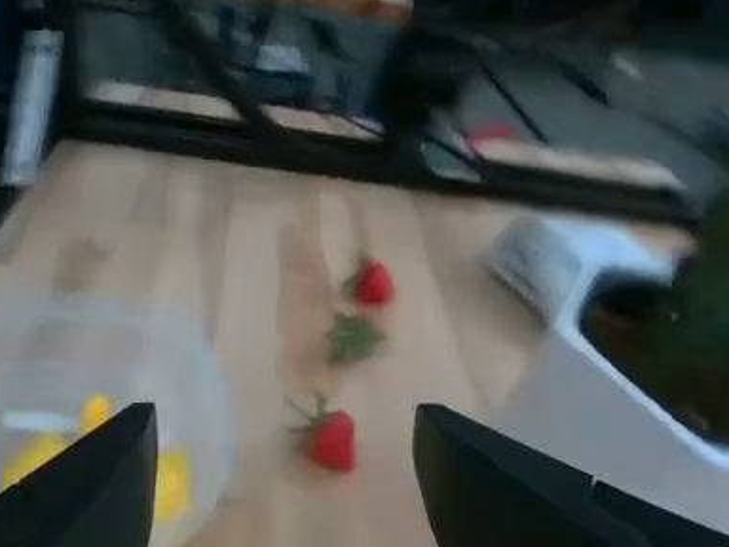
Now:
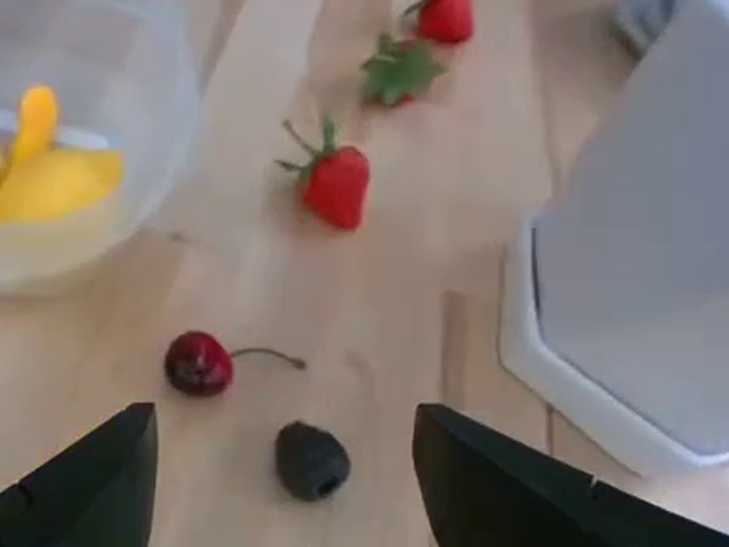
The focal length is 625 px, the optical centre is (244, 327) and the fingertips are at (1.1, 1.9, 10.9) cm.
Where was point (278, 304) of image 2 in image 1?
[310, 546]
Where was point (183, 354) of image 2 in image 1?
out of view
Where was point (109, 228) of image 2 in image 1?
[192, 516]
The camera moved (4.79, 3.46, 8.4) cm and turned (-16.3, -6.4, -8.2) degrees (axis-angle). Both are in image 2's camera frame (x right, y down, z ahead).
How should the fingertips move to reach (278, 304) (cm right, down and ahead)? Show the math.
Match in image 1: (310, 546)
Lens distortion: small
Without the rotation = (310, 546) rotated by (16.3, 6.4, 8.2) degrees = (358, 374)
Parallax in x = 358 − 278 = 80 px
Pixels from centre = 358 − 244 = 114 px
Depth = (focal length × move right − pixels from centre × move ahead) / parallax = (625 × 4.79 − 114 × 8.4) / 80 = (2993.75 − 957.6) / 80 = 2036.15 / 80 = 25.5 cm
Right of the camera = (x − centre x) × depth / focal length = (278 − 244) × 25.5 / 625 = 1.4 cm
Down from the camera = (y − centre y) × depth / focal length = (304 − 327) × 25.5 / 625 = -0.9 cm
From the fingertips = (right, down, depth) − fingertips = (1.4, -0.9, 25.5) − (1.1, 1.9, 10.9) = (0.3, -2.8, 14.6) cm
Would the fingertips close on that exact spot? no
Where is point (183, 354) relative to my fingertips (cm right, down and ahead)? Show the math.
Match in image 1: out of view, so can't triangulate
Depth ≈ 21.5 cm
Right of the camera = (x − centre x) × depth / focal length = (183 − 244) × 21.5 / 625 = -2.1 cm
Down from the camera = (y − centre y) × depth / focal length = (354 − 327) × 21.5 / 625 = 0.9 cm
From the fingertips = (right, down, depth) − fingertips = (-2.1, 0.9, 21.5) − (1.1, 1.9, 10.9) = (-3.2, -1.0, 10.6) cm
Would the fingertips close on that exact spot? no
